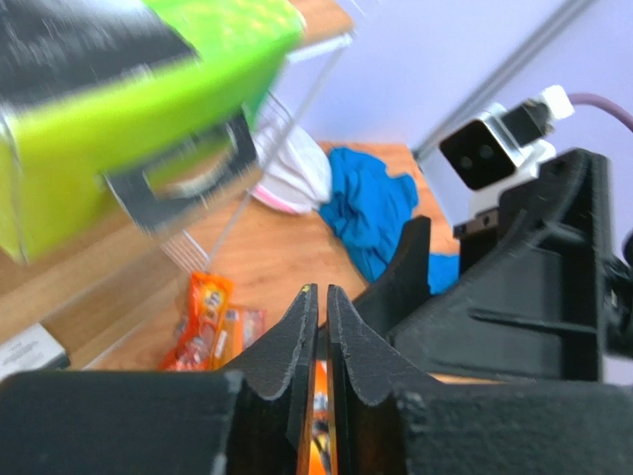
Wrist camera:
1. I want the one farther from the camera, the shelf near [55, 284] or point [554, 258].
the shelf near [55, 284]
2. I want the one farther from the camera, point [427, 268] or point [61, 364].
point [61, 364]
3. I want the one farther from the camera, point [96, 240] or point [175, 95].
point [96, 240]
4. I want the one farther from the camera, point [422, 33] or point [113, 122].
point [422, 33]
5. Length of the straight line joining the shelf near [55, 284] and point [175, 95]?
about 217 millimetres
